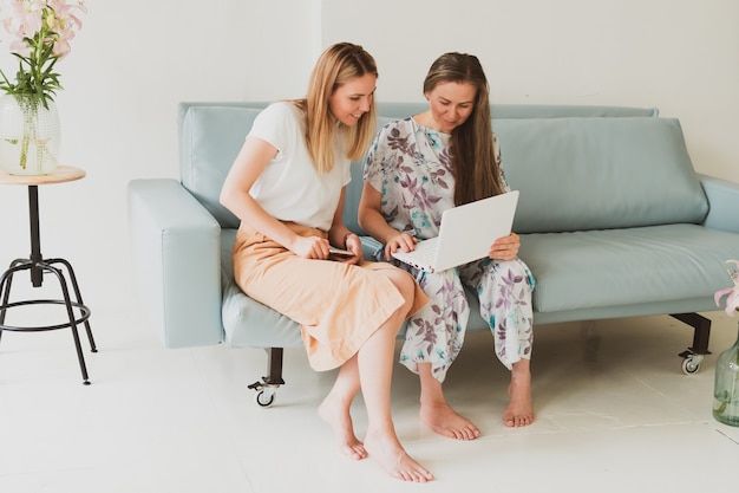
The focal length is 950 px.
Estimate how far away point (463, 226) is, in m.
2.44
